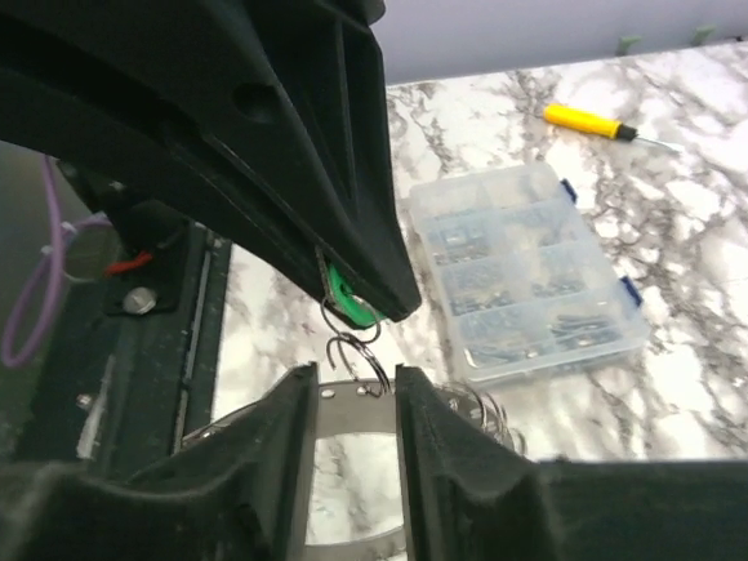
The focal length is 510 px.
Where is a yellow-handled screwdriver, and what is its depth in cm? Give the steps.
Location: (583, 121)
Edges: (545, 111), (681, 147)
Size in pixels = sqrt((681 - 545)**2 + (147 - 111)**2) = 141 px
True size ~ 14.7 cm
Depth = focal length * true size / size in pixels = 510 * 14.7 / 141 = 53.2 cm
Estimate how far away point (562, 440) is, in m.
0.358
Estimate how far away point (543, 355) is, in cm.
36.1
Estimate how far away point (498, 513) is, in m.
0.043
